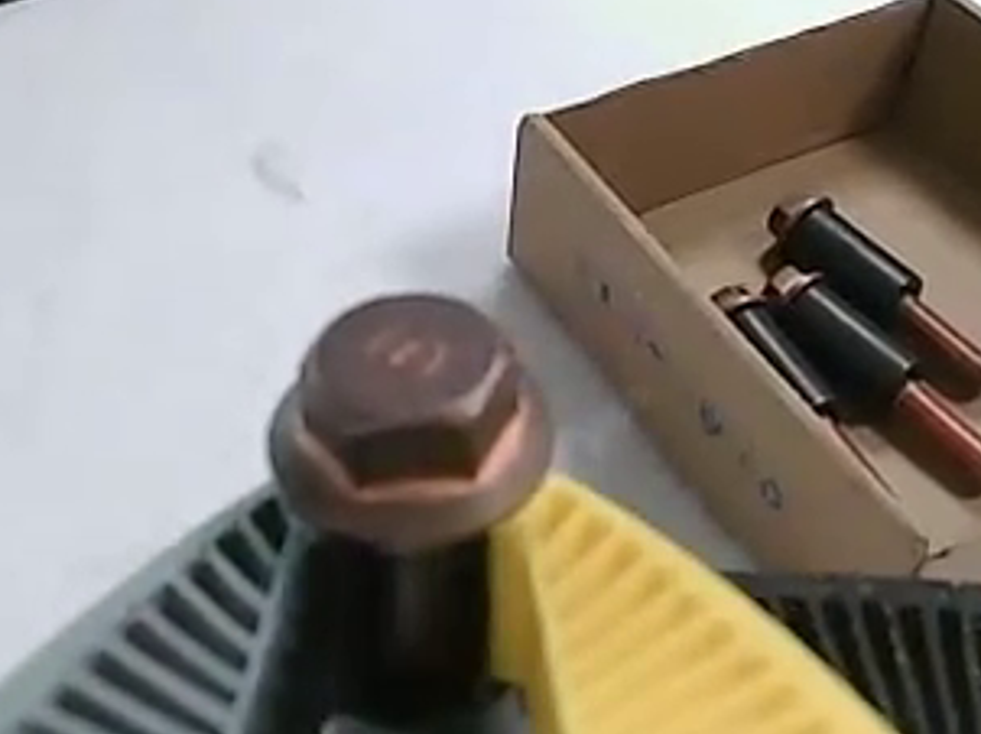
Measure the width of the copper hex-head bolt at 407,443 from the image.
2 cm.
